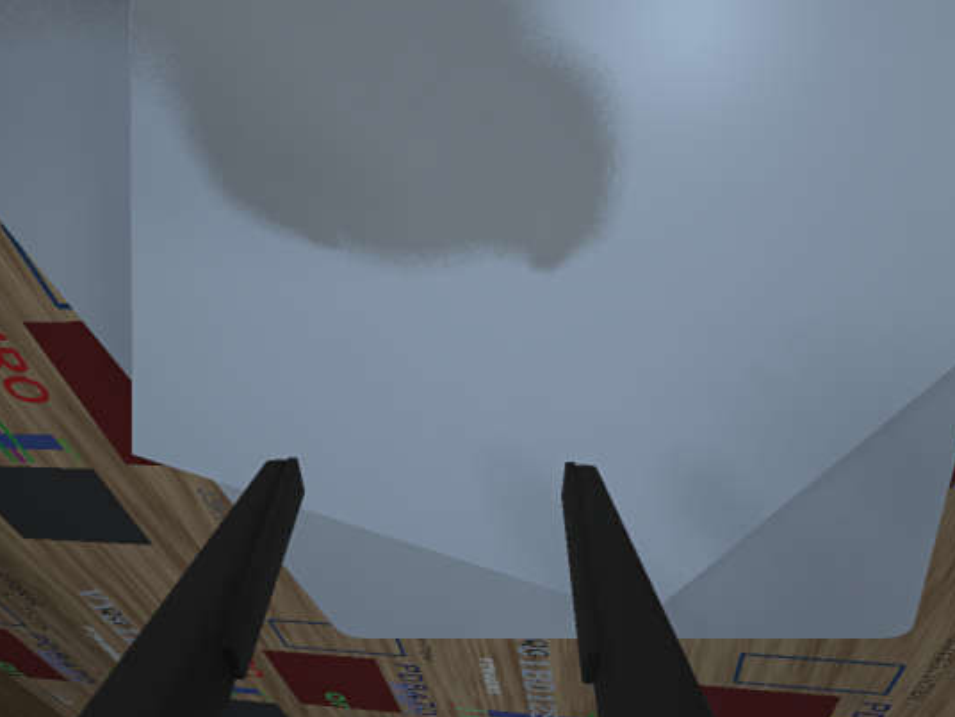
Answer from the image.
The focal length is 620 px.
1. What's the remaining forward stroke to the box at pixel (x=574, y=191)? I need it in centimeters. Roughly is fine. Don't use digits.
six centimetres
2. Along the gripper's pointing direction, how far is the fingertip plane from the spot at pixel (x=182, y=386)? I need it in centimeters. Roughly is fine. Don't use digits.
eight centimetres
3. How far is the spot at pixel (x=560, y=307) from where the picture was taken? I need it in centimeters. Roughly is fine. Don't use digits.
eighteen centimetres
4. Is the box left or right of the gripper, and by how much? I need it in centimeters. Roughly is fine. Don't use digits.
right by three centimetres
